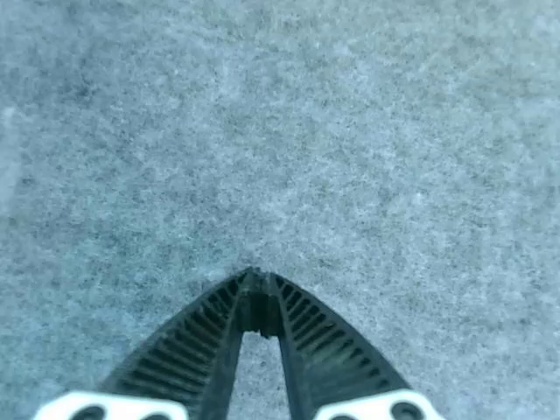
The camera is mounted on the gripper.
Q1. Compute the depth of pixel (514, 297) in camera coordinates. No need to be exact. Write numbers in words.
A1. fourteen centimetres

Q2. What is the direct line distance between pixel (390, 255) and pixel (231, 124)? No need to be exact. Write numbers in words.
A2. eight centimetres

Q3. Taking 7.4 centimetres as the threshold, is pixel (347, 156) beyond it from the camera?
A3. yep

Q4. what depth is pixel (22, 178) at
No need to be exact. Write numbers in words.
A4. fifteen centimetres

